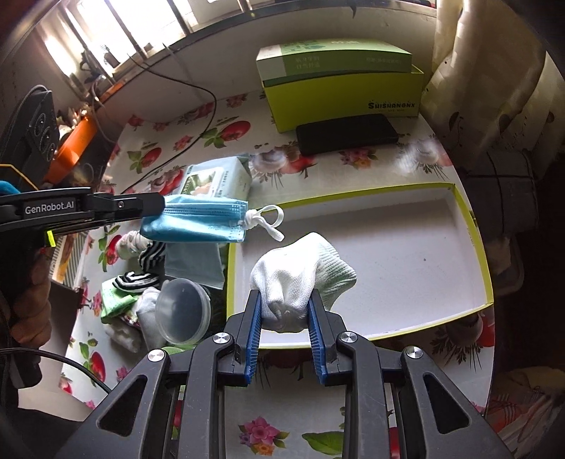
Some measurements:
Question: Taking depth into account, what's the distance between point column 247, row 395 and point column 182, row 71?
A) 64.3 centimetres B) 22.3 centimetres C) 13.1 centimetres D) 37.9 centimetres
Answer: A

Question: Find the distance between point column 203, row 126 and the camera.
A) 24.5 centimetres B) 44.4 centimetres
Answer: B

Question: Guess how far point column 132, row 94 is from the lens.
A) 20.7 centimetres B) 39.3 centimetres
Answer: B

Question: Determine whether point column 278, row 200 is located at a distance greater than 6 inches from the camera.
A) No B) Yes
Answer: B

